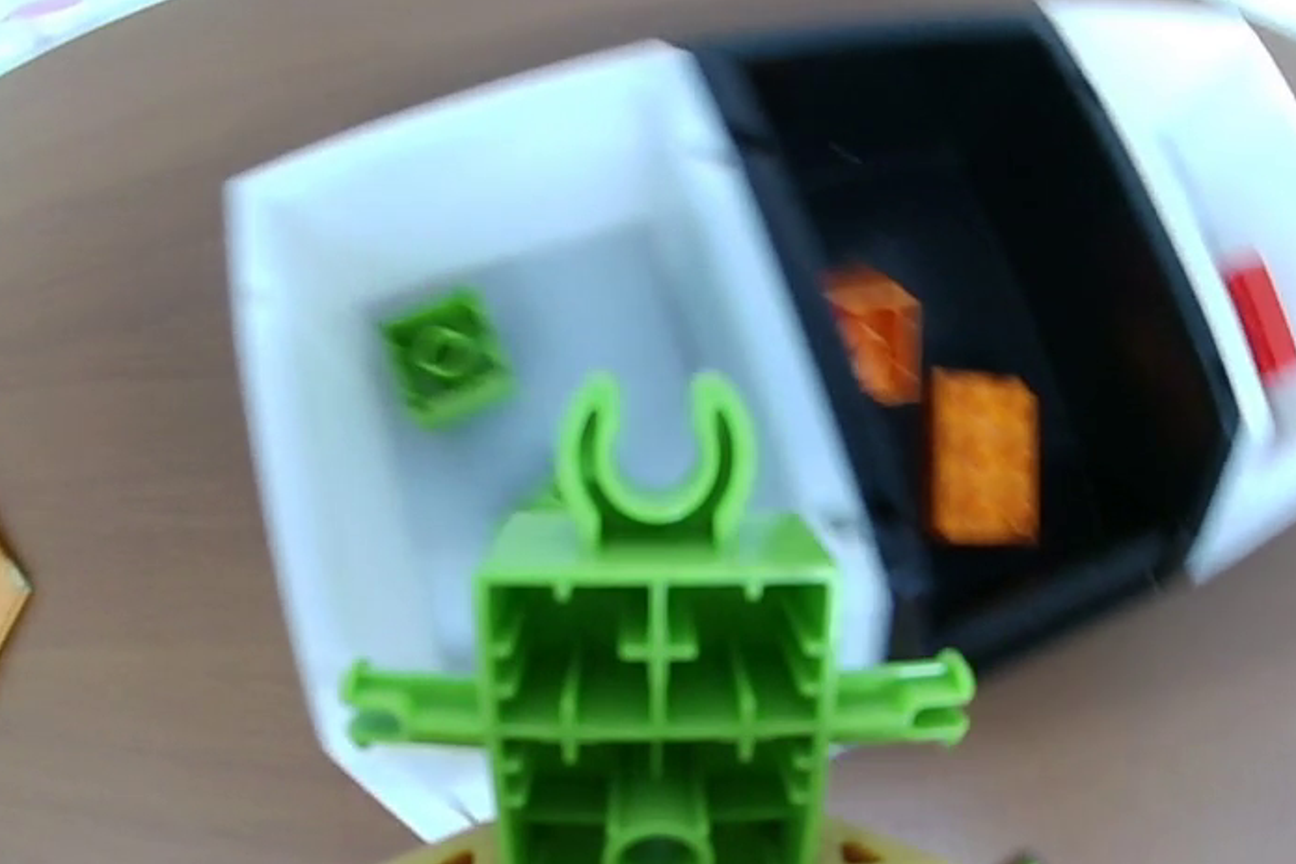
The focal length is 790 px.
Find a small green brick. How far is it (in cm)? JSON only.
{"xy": [445, 354], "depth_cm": 21.9}
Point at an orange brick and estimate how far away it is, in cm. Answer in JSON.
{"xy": [984, 418], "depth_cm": 21.3}
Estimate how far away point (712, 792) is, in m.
0.07
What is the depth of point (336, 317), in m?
0.21
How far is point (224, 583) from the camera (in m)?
0.23
